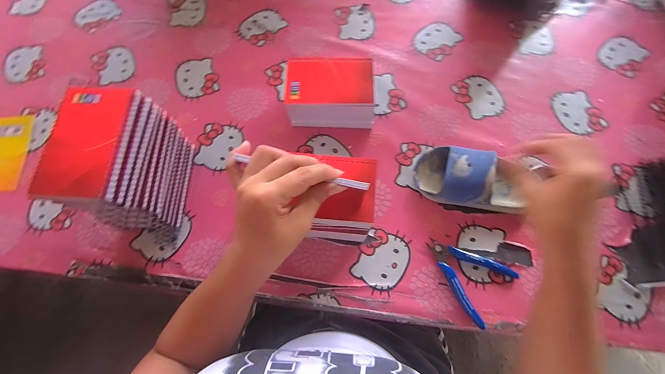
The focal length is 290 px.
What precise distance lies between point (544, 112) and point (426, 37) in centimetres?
23.6

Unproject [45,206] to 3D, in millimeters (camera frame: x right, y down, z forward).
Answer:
(-436, 29, 434)

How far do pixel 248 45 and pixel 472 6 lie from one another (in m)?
0.422

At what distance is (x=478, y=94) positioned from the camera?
0.477m

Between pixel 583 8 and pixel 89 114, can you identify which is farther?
pixel 583 8

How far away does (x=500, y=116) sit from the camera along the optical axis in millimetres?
464

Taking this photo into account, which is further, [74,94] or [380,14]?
[380,14]

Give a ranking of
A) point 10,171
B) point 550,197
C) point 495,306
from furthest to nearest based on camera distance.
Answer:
point 10,171 → point 495,306 → point 550,197

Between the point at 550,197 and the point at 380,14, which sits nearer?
the point at 550,197

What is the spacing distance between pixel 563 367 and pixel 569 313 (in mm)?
51

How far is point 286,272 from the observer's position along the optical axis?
0.397 m

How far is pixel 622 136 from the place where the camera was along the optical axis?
451 millimetres

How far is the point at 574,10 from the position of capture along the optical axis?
1.711 ft

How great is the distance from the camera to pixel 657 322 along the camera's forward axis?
368 millimetres

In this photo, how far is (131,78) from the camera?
1.640 ft

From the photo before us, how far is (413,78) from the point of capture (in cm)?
48.9

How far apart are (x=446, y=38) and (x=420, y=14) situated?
7.0cm

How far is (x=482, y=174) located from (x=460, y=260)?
0.122 metres

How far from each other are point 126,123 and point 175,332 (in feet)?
0.766

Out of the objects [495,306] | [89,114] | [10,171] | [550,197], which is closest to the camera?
[550,197]

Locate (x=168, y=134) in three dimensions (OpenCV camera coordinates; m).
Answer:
(-0.221, -0.071, 0.385)

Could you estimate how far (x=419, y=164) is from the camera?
426 millimetres

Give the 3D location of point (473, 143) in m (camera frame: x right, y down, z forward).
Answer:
(0.222, -0.068, 0.448)
